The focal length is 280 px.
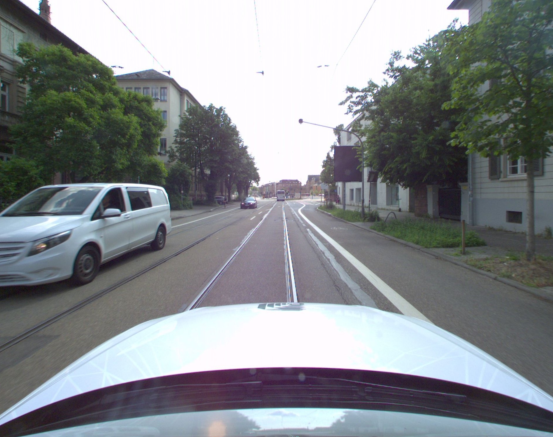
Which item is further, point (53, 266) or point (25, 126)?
point (25, 126)

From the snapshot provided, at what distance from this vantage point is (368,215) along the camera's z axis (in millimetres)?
18187

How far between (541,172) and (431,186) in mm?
7235

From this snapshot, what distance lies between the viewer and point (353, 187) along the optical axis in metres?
43.8

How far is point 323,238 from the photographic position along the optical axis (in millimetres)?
10502

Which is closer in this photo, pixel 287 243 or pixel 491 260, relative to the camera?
pixel 491 260

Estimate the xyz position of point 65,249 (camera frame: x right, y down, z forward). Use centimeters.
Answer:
(-373, 53, 507)

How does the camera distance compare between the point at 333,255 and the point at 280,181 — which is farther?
the point at 280,181

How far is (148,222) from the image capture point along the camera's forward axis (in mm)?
7421

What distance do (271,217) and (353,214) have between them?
601 centimetres

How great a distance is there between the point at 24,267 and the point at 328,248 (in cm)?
687

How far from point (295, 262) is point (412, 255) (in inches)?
130

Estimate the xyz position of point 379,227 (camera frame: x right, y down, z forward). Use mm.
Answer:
(4621, 379, 12790)

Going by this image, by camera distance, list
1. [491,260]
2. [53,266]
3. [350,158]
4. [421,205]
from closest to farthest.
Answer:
1. [53,266]
2. [491,260]
3. [421,205]
4. [350,158]

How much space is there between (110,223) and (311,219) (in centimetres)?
1474

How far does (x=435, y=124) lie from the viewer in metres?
16.4

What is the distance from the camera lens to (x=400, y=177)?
18197mm

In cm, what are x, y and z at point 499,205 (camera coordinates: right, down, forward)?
(927, -57, 1178)

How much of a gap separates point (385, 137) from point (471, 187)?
4.95 m

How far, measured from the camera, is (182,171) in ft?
101

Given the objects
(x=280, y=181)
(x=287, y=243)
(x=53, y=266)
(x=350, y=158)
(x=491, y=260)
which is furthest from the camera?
(x=280, y=181)

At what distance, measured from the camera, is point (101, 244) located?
17.9ft

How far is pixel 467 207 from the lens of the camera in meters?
14.0
